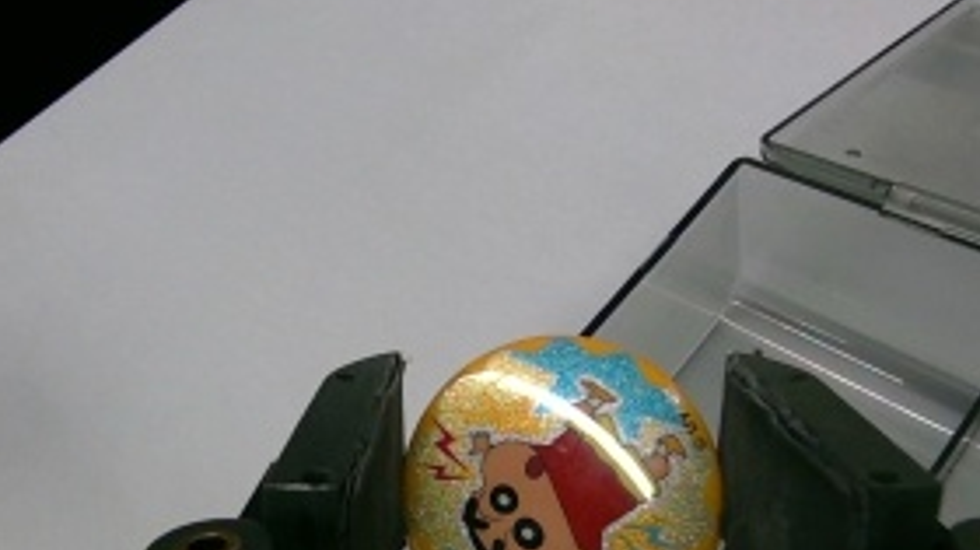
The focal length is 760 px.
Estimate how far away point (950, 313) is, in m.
0.152
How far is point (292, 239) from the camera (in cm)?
25.5
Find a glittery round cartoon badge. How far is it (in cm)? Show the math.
Pixel: (561, 464)
Edges: (407, 499), (719, 499)
Apparent size = 719 − 407 = 312 px
Physical size ≈ 3.7 cm
Depth = focal length × physical size / apparent size = 760 × 3.7 / 312 = 9.0 cm
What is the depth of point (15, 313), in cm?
27.2
